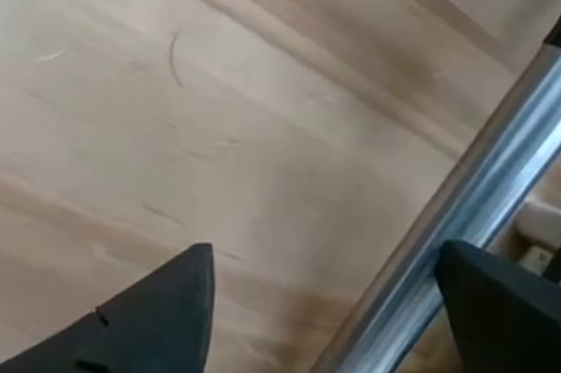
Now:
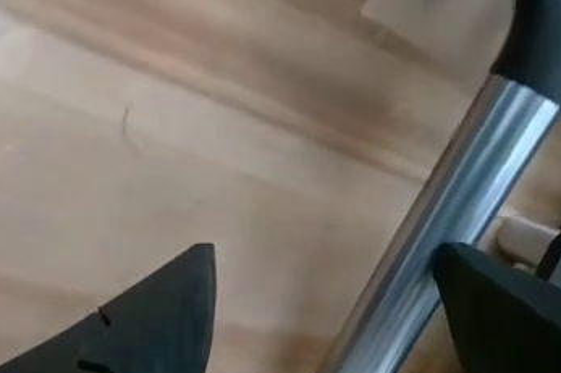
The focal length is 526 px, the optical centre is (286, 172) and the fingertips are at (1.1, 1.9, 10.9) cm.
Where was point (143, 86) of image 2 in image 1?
[194, 12]
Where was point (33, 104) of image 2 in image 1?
[83, 14]
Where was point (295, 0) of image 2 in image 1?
out of view
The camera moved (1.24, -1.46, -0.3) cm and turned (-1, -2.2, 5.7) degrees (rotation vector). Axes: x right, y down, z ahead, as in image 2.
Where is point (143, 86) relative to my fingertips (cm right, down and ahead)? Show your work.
Same point in image 1: (194, 12)
Lens distortion: small
Corrected for the turn = (194, 12) rotated by (1, 2.2, -5.7) degrees = (198, 12)
Parallax in y = 12 - 86 = -74 px
Pixels from centre = 12 - 172 = -160 px
Depth = (focal length * move down - pixels from centre * move ahead) / parallax = (526 * (-1.46) - (-160) * (-0.3)) / (-74) = (-767.96 - 48) / (-74) = -815.96 / (-74) = 11.0 cm
Right of the camera = (x - centre x) * depth / focal length = (143 - 286) * 11.0 / 526 = -3.0 cm
Down from the camera = (y - centre y) * depth / focal length = (86 - 172) * 11.0 / 526 = -1.8 cm
From the fingertips = (right, down, depth) - fingertips = (-3.0, -1.8, 11.0) - (1.1, 1.9, 10.9) = (-4.1, -3.7, 0.1) cm
Would closing now pinch that exact spot? no
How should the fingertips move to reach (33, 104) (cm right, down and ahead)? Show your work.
Same point in image 1: (83, 14)
Lens distortion: small
Corrected for the turn = (83, 14) rotated by (1, 2.2, -5.7) degrees = (90, 26)
Parallax in y = 26 - 104 = -78 px
Pixels from centre = 26 - 172 = -146 px
Depth = (focal length * move down - pixels from centre * move ahead) / parallax = (526 * (-1.46) - (-146) * (-0.3)) / (-78) = (-767.96 - 43.8) / (-78) = -811.76 / (-78) = 10.4 cm
Right of the camera = (x - centre x) * depth / focal length = (33 - 286) * 10.4 / 526 = -5.0 cm
Down from the camera = (y - centre y) * depth / focal length = (104 - 172) * 10.4 / 526 = -1.3 cm
From the fingertips = (right, down, depth) - fingertips = (-5.0, -1.3, 10.4) - (1.1, 1.9, 10.9) = (-6.1, -3.2, -0.5) cm
Would closing now pinch that exact spot? no
